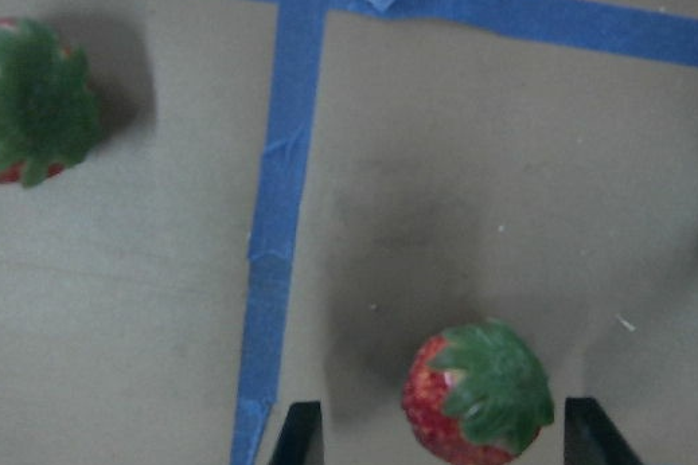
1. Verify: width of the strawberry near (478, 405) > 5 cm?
nope
